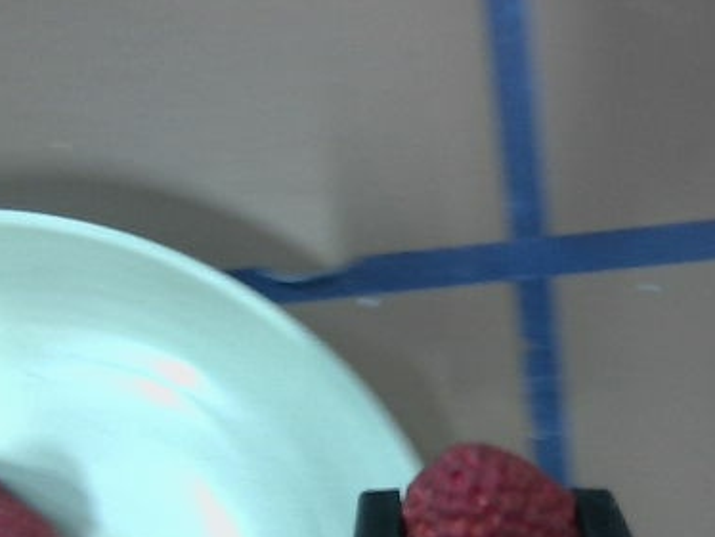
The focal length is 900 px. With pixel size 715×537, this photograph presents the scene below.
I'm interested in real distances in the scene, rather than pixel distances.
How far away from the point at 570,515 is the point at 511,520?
0.01m

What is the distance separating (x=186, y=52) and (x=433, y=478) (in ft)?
0.39

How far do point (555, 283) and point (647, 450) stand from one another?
0.166 feet

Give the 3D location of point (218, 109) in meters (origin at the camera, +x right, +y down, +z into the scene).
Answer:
(-0.032, -0.036, 0.211)

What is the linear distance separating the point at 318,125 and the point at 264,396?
6.5 cm

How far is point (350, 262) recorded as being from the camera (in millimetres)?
216

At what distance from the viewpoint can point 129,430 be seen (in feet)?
0.73

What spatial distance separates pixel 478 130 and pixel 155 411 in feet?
0.34

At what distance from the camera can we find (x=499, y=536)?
12.9 centimetres

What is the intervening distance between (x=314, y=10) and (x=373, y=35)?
0.047 feet

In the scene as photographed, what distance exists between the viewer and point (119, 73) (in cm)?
21.0

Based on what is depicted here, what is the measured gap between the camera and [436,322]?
0.22 m

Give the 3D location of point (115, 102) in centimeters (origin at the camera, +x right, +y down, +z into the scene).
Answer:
(-5.5, -3.8, 21.2)

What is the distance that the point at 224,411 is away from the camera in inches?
8.57

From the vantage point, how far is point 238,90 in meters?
0.21

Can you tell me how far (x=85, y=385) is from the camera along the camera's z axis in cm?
22.0

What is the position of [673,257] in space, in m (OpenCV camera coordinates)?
(0.077, -0.003, 0.212)

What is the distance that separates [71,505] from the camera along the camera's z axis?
227 mm
